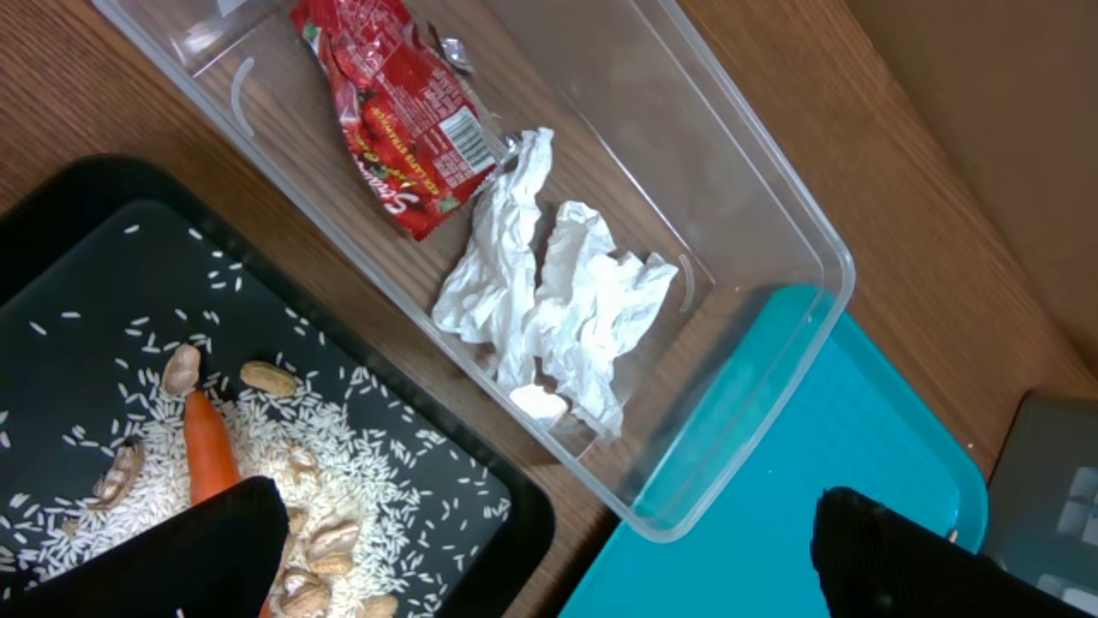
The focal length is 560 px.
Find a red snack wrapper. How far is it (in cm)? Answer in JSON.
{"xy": [405, 105], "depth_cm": 28.1}
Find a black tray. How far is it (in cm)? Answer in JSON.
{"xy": [112, 191], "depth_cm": 24.8}
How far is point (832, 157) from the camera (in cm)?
43.1
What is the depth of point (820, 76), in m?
0.429
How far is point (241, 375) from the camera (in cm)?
26.7
